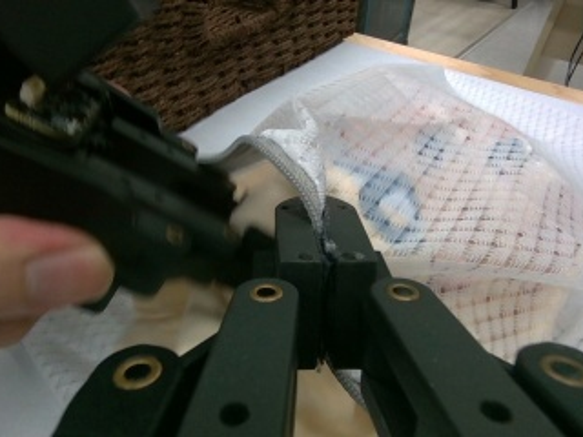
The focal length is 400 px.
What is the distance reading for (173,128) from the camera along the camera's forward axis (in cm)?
30.4

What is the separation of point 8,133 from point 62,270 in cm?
2.8

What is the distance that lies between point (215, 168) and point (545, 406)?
0.12m

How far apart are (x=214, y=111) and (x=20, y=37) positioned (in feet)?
0.87

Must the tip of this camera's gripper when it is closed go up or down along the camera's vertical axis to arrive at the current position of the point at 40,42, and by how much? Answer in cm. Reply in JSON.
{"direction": "up", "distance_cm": 3.9}

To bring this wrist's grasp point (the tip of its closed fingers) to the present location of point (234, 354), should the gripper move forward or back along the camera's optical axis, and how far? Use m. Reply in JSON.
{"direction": "back", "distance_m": 0.044}

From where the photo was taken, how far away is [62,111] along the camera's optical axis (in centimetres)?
8.5

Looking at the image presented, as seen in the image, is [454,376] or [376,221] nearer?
[454,376]

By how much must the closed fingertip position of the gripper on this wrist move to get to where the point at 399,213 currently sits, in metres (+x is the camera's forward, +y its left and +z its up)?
(0.049, -0.036, 0.008)

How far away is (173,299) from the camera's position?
0.20 m

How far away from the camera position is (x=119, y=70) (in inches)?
9.86

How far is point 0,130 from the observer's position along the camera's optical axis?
7.2 cm

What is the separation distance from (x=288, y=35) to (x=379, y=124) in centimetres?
23.3

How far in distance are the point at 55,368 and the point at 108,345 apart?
2.3cm

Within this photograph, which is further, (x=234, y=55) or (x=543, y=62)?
(x=543, y=62)

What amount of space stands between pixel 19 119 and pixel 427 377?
0.286 feet

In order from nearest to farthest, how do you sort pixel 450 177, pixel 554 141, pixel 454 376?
pixel 454 376 < pixel 450 177 < pixel 554 141

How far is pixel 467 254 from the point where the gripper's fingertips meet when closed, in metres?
0.07

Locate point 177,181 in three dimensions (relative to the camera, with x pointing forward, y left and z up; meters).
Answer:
(0.132, 0.038, 0.013)

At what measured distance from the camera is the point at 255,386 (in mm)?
62

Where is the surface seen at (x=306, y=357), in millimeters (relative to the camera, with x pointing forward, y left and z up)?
(95, -4, -33)

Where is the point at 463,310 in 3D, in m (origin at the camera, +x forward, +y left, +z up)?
(0.159, -0.069, -0.037)

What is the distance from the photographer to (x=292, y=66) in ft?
1.28

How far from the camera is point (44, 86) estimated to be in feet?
0.26

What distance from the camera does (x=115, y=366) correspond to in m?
0.07

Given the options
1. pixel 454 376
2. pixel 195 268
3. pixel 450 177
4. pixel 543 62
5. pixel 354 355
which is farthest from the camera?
pixel 543 62

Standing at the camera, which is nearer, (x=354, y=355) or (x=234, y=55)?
(x=354, y=355)
